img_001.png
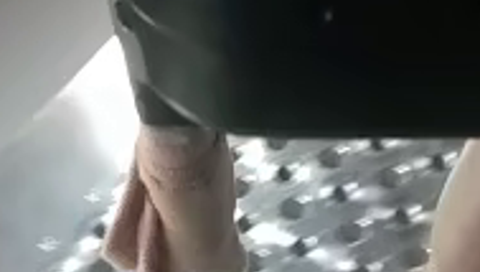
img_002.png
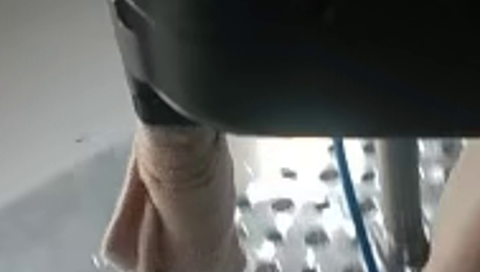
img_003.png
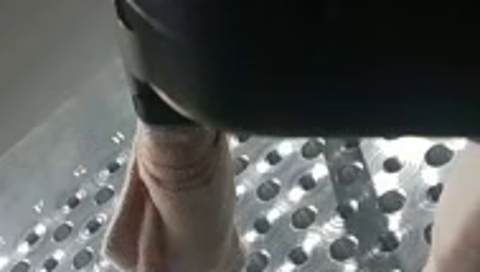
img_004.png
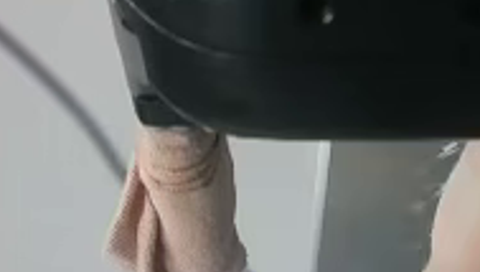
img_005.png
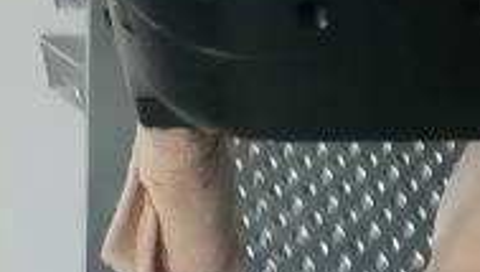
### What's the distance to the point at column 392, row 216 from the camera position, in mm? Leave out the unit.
425

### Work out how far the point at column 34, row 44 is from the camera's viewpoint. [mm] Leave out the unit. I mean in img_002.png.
1644

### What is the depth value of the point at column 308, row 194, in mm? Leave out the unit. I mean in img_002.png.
263

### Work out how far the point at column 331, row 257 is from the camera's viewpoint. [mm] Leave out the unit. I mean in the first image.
197

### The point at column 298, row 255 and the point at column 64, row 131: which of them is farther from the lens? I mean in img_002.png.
point at column 64, row 131

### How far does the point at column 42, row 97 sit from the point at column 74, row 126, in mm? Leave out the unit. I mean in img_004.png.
28

